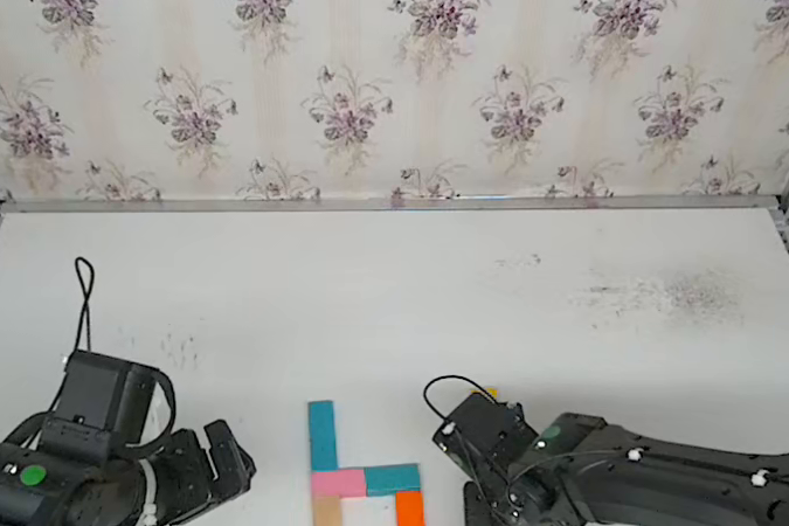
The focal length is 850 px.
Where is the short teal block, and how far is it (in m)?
(382, 480), 0.942 m
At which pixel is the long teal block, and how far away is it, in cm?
(324, 456), 96.9 cm
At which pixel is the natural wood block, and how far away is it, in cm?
(327, 521), 91.6 cm
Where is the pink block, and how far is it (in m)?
(343, 483), 0.942 m
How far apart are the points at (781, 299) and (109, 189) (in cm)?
94.6
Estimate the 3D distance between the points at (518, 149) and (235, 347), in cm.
49.0
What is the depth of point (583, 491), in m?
0.63
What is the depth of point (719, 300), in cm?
112.4
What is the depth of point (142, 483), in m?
0.64
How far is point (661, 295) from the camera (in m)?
1.13
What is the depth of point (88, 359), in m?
0.60
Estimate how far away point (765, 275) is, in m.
1.16
